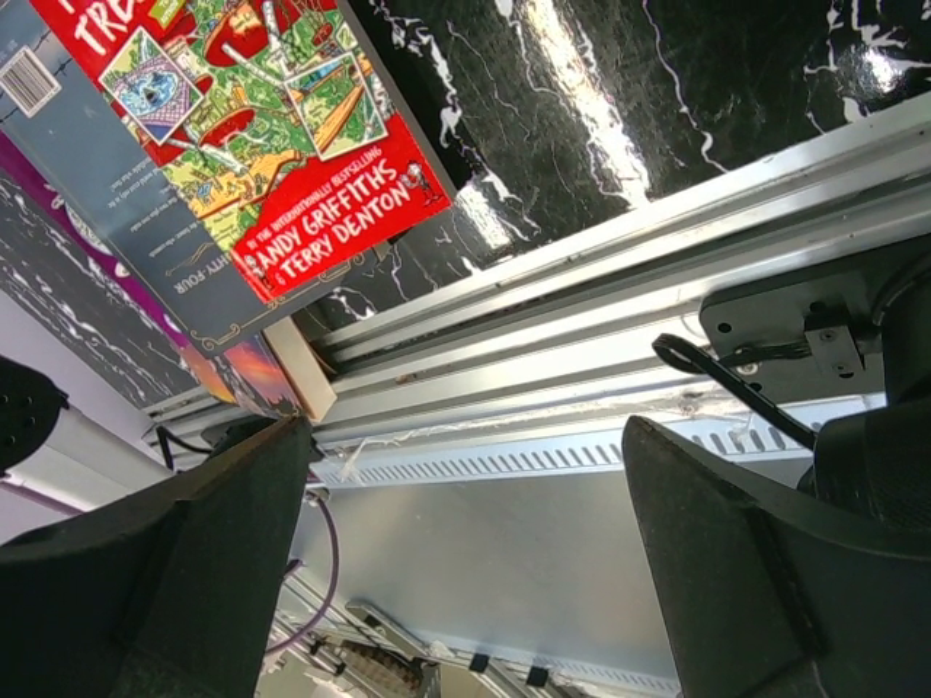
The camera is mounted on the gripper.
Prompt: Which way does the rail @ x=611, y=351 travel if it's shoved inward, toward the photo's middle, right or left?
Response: Left.

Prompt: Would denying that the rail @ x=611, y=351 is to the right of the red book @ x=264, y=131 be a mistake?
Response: Yes.

